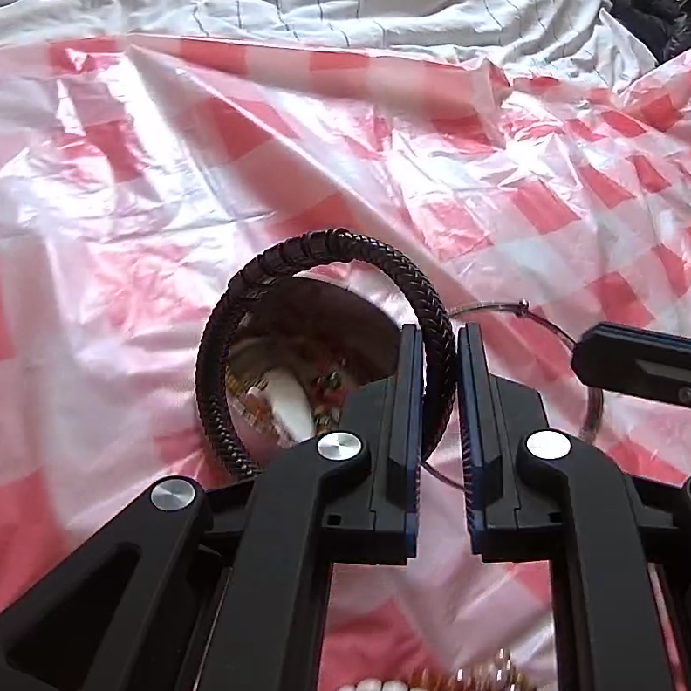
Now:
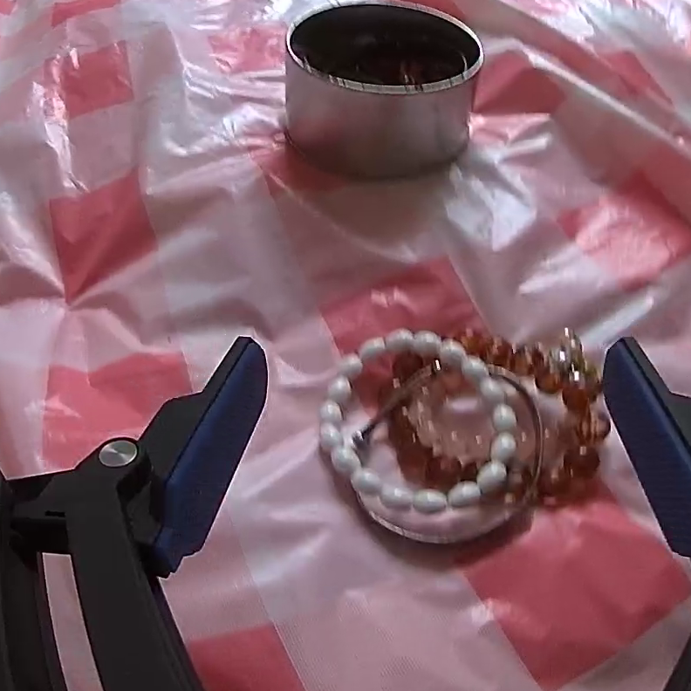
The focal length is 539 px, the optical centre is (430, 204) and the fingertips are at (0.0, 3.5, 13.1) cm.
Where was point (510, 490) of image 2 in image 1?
out of view
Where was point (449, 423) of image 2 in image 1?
out of view
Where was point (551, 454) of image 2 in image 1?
out of view
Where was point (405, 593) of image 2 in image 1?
out of view
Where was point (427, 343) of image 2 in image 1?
out of view
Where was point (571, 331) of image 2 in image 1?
[504, 652]
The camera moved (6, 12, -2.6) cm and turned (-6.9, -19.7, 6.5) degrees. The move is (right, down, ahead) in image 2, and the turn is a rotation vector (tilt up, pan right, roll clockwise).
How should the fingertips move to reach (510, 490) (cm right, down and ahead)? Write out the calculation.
In image 1: out of view, so can't triangulate
Depth by eye ≈ 14.8 cm
Right of the camera ≈ 2.5 cm
Down from the camera ≈ 8.8 cm
Offset = (right, down, depth) - fingertips = (2.5, 8.8, 14.8) - (0.0, 3.5, 13.1) = (2.5, 5.3, 1.7) cm
If I closed now, would that point be between the fingertips? no
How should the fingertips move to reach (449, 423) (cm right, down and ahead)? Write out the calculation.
In image 1: out of view, so can't triangulate
Depth by eye ≈ 16.7 cm
Right of the camera ≈ 0.6 cm
Down from the camera ≈ 7.2 cm
Offset = (right, down, depth) - fingertips = (0.6, 7.2, 16.7) - (0.0, 3.5, 13.1) = (0.6, 3.7, 3.6) cm
If I closed now, would that point be between the fingertips? no
